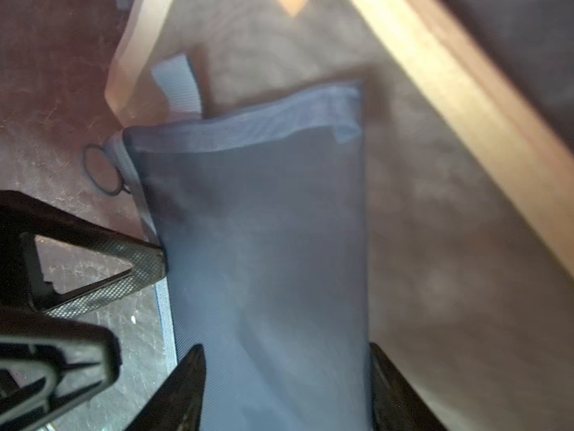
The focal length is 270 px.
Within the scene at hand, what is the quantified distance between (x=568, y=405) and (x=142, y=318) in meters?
0.195

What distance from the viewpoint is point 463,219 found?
0.086 meters

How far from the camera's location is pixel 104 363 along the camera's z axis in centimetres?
7.2

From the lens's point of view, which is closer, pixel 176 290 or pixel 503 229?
pixel 503 229

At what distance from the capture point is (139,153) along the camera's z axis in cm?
12.0

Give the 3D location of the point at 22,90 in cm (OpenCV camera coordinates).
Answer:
(-20.7, -9.1, 20.3)

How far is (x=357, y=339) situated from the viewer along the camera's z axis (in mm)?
101

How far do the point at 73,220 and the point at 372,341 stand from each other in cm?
13.4

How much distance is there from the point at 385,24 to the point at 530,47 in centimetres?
3.9

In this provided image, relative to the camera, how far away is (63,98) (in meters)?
0.177

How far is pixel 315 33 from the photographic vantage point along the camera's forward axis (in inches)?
3.57

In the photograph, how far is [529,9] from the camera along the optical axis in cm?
7.2

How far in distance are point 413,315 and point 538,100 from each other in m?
0.070

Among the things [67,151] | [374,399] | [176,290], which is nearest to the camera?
[374,399]

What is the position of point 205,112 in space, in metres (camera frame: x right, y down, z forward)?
(-0.034, -0.040, 0.110)

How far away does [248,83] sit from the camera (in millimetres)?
105

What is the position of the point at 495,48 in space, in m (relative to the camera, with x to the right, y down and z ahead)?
(0.058, -0.043, 0.076)

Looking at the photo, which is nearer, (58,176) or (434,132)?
(434,132)

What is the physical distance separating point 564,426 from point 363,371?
5.8cm

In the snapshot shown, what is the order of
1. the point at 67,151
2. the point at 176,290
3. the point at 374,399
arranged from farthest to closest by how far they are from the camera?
the point at 67,151, the point at 176,290, the point at 374,399

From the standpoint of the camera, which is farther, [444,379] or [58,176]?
[58,176]

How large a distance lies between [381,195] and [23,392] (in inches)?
4.59

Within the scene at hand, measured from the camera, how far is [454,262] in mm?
89
